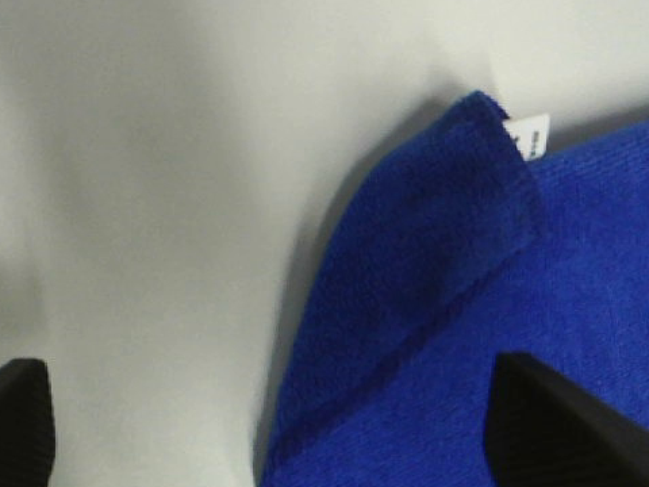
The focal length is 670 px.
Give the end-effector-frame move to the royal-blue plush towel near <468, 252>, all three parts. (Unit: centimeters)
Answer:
right 4.5, up 1.5 and forward 3.4
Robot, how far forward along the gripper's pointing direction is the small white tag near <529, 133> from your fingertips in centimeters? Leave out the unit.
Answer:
5.2
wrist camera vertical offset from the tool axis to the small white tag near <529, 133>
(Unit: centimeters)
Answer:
up 3.8
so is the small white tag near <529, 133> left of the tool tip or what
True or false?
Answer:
False.
